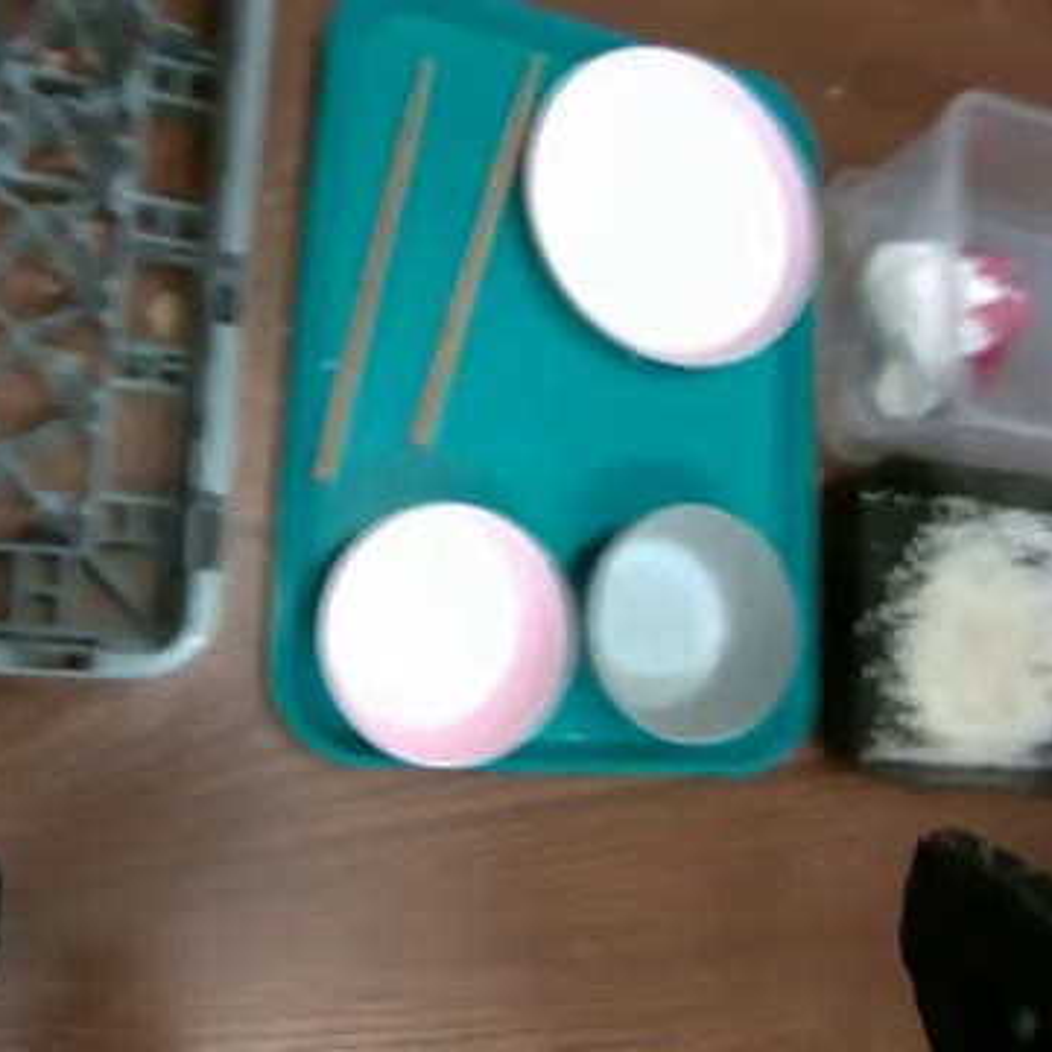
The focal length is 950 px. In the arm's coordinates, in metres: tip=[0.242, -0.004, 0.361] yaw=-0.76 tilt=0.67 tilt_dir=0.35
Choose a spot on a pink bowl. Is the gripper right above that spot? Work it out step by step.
Pink bowl: at (445, 603)
Where the gripper would land: (184, 695)
Offset right in the image ≈ 0.120 m
Offset up in the image ≈ 0.045 m
Image right, in the arm's axes = (cos(yaw), sin(yaw)) = (cos(-0.76), sin(-0.76)) = (0.725, -0.689)
Image up, in the arm's axes = (-sin(yaw), cos(yaw)) = (0.689, 0.725)
Move = offset right · image right + offset up · image up = 0.120 · (0.725, -0.689) + 0.045 · (0.689, 0.725) = (0.118, -0.050) m
New position = tip + move = (0.242, -0.004) + (0.118, -0.050) = (0.360, -0.054) m
Length of the move = √(0.118² + (-0.050)²) = 0.128 m
Lined up (within 0.02 m)? 0.128 ≥ 0.02, so no
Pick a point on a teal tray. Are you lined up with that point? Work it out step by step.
Teal tray: at (588, 436)
Where the gripper would land: (184, 695)
Offset right in the image ≈ 0.208 m
Offset up in the image ≈ 0.140 m
Image right, in the arm's axes = (cos(yaw), sin(yaw)) = (cos(-0.76), sin(-0.76)) = (0.725, -0.689)
Image up, in the arm's axes = (-sin(yaw), cos(yaw)) = (0.689, 0.725)
Move = offset right · image right + offset up · image up = 0.208 · (0.725, -0.689) + 0.140 · (0.689, 0.725) = (0.247, -0.042) m
New position = tip + move = (0.242, -0.004) + (0.247, -0.042) = (0.489, -0.046) m
Length of the move = √(0.247² + (-0.042)²) = 0.251 m
Lined up (within 0.02 m)? 0.251 ≥ 0.02, so no
